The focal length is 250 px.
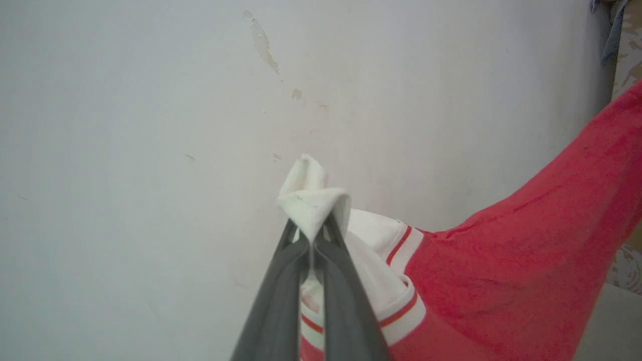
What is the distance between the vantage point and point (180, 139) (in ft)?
1.148

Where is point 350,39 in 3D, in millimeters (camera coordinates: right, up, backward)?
(51, 220, -397)

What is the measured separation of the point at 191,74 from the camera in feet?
1.129

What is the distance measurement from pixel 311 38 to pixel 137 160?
0.310 metres

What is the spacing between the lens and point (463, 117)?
0.481 m

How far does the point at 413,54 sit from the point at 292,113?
0.792 ft

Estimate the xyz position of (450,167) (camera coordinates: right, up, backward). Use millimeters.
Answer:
(262, 14, -490)

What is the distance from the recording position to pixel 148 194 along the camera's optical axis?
1.108ft

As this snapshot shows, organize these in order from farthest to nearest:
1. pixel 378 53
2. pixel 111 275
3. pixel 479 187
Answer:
pixel 479 187
pixel 378 53
pixel 111 275

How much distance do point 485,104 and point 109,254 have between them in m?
0.693

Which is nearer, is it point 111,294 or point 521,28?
point 111,294

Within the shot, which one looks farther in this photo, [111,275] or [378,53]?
[378,53]

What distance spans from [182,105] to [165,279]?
25.2cm

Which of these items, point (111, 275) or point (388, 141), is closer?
point (111, 275)

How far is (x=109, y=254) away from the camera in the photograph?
318mm

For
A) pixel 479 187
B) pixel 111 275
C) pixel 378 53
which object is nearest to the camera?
pixel 111 275

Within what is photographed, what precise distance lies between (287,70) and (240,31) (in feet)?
0.280

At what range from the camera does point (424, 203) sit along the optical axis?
19.08 inches

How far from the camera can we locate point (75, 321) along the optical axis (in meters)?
0.319

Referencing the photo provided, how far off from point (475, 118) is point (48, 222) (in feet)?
2.321

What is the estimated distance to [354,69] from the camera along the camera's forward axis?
0.406 metres

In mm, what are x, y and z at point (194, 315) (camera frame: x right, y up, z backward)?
(-197, -223, -381)

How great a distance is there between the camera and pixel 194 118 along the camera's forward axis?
13.87 inches
